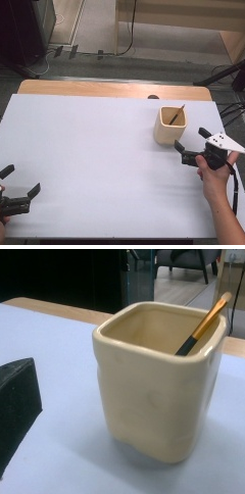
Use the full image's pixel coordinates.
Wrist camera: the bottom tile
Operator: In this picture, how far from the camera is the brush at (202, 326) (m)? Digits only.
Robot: 0.172
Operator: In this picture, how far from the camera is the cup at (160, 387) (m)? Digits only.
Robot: 0.145
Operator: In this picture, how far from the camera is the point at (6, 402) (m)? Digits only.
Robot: 0.071
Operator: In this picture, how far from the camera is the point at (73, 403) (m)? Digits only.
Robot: 0.263
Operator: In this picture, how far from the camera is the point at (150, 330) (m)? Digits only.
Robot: 0.213
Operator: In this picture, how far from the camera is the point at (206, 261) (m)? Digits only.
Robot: 3.051
